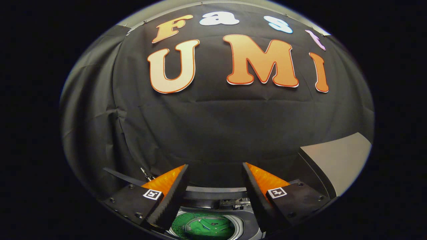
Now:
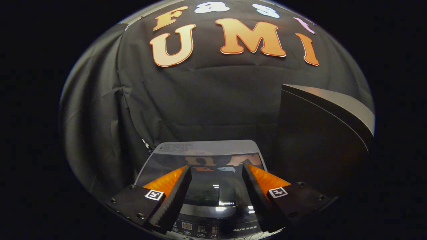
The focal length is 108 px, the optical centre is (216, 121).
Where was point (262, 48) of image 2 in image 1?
[274, 78]
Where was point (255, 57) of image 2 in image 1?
[265, 89]
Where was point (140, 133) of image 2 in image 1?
[136, 158]
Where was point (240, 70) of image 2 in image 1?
[247, 105]
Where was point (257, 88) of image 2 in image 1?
[264, 126]
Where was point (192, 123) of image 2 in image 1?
[191, 157]
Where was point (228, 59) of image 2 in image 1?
[234, 92]
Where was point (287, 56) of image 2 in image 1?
[299, 85]
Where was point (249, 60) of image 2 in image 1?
[258, 94]
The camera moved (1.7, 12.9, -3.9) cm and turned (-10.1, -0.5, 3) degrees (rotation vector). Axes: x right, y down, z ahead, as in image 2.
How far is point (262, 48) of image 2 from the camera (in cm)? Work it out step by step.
In image 1: (274, 78)
Lens distortion: too large to triangulate
Depth by eye ≈ 39.4 cm
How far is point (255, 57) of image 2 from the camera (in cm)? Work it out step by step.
In image 1: (265, 89)
Lens distortion: too large to triangulate
Depth by eye ≈ 43.0 cm
